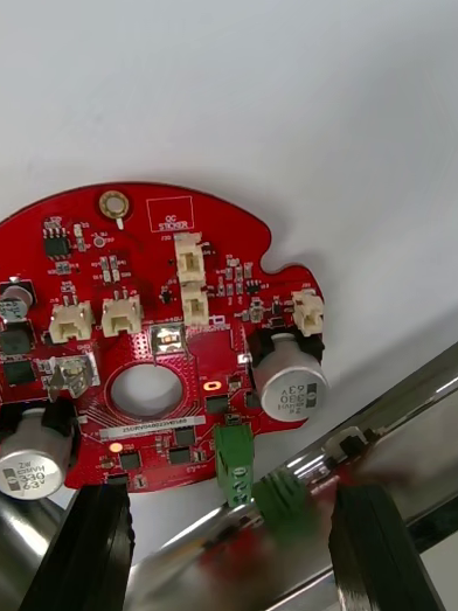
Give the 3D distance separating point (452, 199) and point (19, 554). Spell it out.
Fifteen centimetres.
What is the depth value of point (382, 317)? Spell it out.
Thirteen centimetres.
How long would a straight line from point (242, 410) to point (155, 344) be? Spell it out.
Three centimetres.
